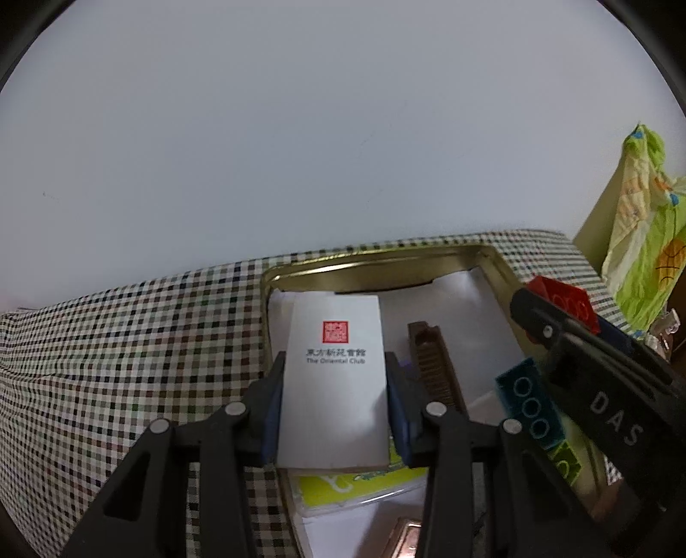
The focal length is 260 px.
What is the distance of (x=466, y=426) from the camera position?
0.217 feet

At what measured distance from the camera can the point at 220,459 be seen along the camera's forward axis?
0.176ft

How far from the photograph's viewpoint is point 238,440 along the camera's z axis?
0.217ft

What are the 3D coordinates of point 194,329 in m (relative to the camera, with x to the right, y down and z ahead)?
(-0.113, 0.031, 0.187)

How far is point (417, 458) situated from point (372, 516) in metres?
0.085

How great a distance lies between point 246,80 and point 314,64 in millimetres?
53

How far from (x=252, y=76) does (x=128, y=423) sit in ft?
0.896

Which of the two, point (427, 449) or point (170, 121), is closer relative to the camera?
point (427, 449)

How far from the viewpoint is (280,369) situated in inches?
3.83

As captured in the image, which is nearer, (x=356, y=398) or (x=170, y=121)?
(x=356, y=398)

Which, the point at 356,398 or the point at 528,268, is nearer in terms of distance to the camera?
the point at 356,398

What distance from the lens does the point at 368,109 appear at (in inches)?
7.39

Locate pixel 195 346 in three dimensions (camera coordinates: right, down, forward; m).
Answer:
(-0.107, 0.043, 0.178)

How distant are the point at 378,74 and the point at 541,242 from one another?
31.4 cm

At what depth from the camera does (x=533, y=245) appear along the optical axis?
0.936ft

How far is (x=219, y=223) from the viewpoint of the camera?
0.233m

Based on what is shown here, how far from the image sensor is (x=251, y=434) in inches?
2.72

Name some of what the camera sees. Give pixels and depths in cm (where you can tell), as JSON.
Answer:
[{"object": "green brick", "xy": [566, 464]}, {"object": "brown ridged bar", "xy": [433, 365]}, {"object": "yellow-green card", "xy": [356, 485]}, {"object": "red brick", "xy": [561, 301]}, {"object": "white box", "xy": [336, 378], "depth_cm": 9.1}, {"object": "gold tin", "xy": [373, 258]}]
